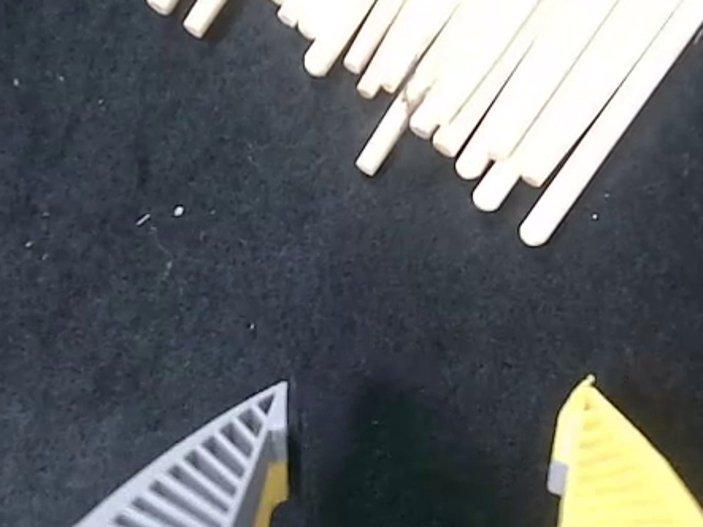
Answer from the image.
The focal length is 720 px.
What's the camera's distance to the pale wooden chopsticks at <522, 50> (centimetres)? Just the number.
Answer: 15
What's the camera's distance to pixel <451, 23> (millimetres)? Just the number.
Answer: 152
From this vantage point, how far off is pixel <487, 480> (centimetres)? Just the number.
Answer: 14
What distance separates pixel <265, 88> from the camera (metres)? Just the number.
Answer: 0.16
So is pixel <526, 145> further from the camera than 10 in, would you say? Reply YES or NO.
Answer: NO
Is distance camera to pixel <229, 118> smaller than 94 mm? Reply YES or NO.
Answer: NO
